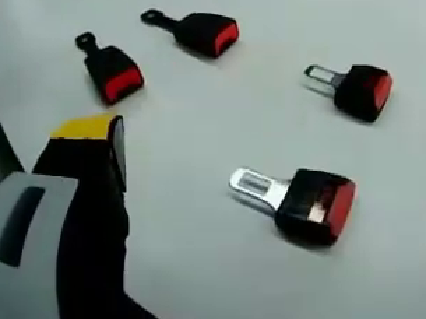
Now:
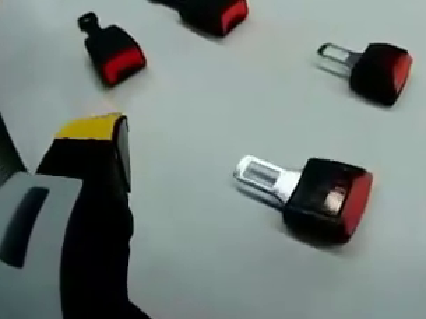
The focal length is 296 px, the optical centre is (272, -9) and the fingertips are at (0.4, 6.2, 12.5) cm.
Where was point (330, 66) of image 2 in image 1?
[316, 86]
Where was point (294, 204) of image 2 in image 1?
[284, 211]
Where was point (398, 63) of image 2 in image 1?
[379, 84]
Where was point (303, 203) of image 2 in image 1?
[292, 209]
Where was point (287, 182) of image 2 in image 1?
[277, 191]
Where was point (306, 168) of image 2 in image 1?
[295, 178]
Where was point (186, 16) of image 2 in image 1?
[180, 38]
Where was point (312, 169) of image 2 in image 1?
[300, 179]
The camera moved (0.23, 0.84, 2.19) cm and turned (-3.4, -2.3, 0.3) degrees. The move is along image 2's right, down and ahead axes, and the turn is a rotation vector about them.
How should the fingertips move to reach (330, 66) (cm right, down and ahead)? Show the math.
Match in image 1: (316, 86)
Lens distortion: small
Corrected for the turn = (316, 86) rotated by (3.4, 2.3, -0.3) degrees = (328, 67)
Shift in x = 328 - 330 = -2 px, too small to triangulate
Depth ≈ 28.6 cm
Right of the camera ≈ 5.8 cm
Down from the camera ≈ 7.5 cm
From the fingertips = (right, down, depth) - fingertips = (5.8, 7.5, 28.6) - (0.4, 6.2, 12.5) = (5.4, 1.3, 16.1) cm
Between the fingers? no
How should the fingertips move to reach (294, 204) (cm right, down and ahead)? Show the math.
Match in image 1: (284, 211)
Lens distortion: too large to triangulate
Depth ≈ 14.4 cm
Right of the camera ≈ 1.3 cm
Down from the camera ≈ 12.8 cm
From the fingertips = (right, down, depth) - fingertips = (1.3, 12.8, 14.4) - (0.4, 6.2, 12.5) = (0.9, 6.6, 1.9) cm
Between the fingers? no
